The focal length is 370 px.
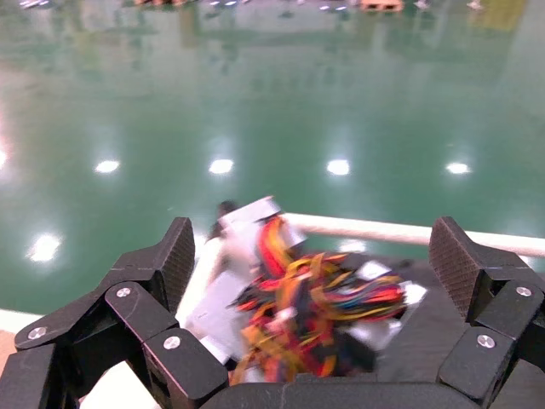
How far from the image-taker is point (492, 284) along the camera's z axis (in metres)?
0.11

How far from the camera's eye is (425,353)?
16.68 inches

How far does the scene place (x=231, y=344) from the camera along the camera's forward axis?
314mm

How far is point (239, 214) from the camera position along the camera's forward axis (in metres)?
0.43

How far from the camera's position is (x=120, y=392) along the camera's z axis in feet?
1.28

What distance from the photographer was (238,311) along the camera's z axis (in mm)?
338
